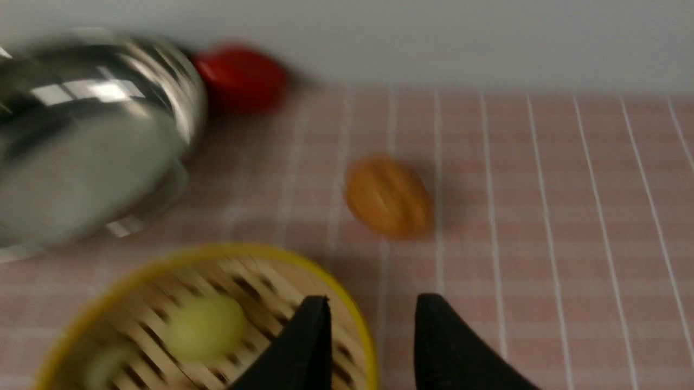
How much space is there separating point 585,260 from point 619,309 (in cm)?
5.0

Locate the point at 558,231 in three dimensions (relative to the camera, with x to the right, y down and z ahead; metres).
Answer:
(0.188, 0.026, 0.464)

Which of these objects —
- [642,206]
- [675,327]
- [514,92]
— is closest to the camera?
[675,327]

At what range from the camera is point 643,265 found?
44.1 centimetres

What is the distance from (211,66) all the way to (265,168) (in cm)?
11.5

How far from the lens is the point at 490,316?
42.2cm

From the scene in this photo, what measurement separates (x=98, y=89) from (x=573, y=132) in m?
0.513

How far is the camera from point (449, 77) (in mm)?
518

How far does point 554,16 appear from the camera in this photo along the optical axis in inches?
17.29

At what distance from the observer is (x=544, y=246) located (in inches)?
17.94

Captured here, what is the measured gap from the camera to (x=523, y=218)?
1.552 feet

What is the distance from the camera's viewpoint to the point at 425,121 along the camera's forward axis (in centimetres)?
54.8

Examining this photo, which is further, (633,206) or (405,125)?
(405,125)

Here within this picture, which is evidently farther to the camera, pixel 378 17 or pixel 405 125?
pixel 405 125

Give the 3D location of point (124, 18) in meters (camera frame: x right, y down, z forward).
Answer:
(-0.232, -0.184, 0.491)

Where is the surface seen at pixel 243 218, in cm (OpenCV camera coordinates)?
(-11.3, 1.5, 48.7)

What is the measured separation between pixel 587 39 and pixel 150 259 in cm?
45.6

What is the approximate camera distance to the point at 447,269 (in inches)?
17.60

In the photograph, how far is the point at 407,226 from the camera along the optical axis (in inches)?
16.32

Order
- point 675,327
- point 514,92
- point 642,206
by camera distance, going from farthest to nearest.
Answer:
point 514,92
point 642,206
point 675,327

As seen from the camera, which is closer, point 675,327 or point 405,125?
point 675,327

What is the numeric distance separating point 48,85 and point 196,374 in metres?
0.375

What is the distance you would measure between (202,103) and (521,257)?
344 millimetres
